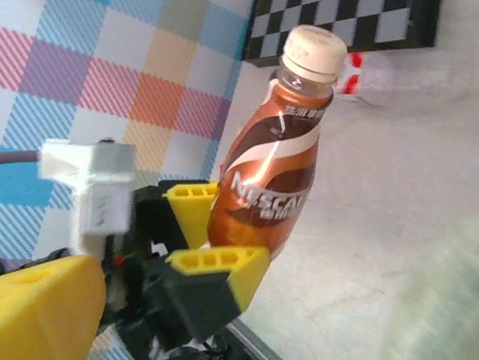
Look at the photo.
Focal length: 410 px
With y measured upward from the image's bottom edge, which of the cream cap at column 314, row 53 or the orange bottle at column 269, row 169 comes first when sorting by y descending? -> The cream cap
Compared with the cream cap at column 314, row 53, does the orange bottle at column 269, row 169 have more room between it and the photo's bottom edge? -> No
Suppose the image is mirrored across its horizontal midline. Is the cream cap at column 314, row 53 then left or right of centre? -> Right
